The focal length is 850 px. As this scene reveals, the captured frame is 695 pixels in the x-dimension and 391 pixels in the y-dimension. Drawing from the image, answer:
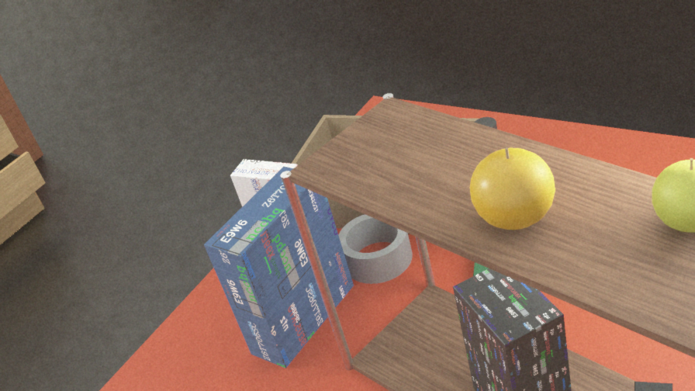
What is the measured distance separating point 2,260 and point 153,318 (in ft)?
2.227

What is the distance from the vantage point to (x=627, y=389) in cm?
97.3

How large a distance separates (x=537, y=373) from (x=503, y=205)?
24.5 centimetres

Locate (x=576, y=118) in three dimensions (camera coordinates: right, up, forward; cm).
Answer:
(68.8, 23.2, 256.3)

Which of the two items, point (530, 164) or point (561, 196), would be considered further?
point (561, 196)

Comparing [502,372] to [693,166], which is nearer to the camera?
[693,166]

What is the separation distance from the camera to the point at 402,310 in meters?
1.150

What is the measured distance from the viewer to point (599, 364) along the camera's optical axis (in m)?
1.009

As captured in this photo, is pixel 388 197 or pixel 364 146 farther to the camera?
pixel 364 146

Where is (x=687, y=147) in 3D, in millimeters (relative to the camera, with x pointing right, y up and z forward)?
(517, 72, 1297)

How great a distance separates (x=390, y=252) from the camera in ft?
3.902

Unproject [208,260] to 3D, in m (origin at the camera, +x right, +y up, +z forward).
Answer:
(-0.395, -0.184, 2.423)

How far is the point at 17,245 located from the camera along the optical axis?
8.848ft

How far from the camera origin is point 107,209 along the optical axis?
2746 mm

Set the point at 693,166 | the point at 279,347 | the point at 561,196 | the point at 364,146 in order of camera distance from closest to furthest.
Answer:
the point at 693,166 < the point at 561,196 < the point at 364,146 < the point at 279,347

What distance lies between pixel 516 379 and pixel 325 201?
36.7 cm

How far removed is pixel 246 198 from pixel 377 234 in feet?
0.668

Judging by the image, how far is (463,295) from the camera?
907 millimetres

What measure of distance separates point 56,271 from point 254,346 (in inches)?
62.65

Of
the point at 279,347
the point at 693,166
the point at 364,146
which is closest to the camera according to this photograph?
the point at 693,166

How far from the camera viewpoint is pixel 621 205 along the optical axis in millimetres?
761

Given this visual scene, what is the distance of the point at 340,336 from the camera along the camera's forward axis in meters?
1.062

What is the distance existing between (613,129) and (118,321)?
1.467 meters
